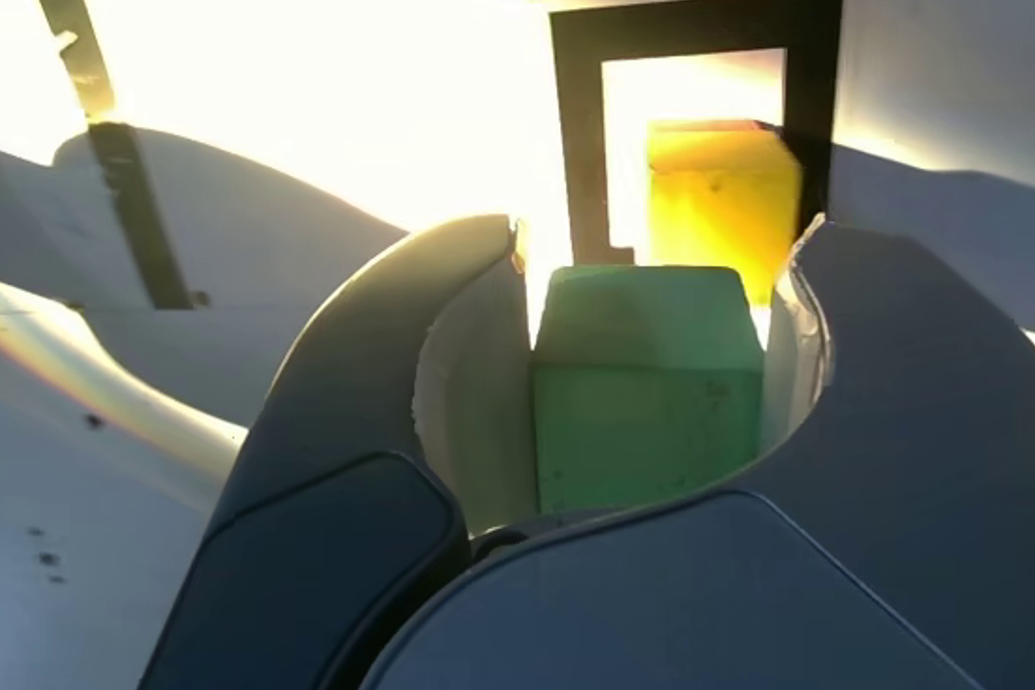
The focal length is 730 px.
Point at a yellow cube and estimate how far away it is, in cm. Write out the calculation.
Position in the image: (722, 195)
Opposite edges: (644, 212), (799, 212)
Apparent size = 799 − 644 = 155 px
Real size ≈ 4.0 cm
Depth = focal length × real size / apparent size = 730 × 4.0 / 155 = 18.8 cm
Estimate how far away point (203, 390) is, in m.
0.345
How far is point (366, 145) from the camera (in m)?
0.280
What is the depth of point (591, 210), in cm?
28.1
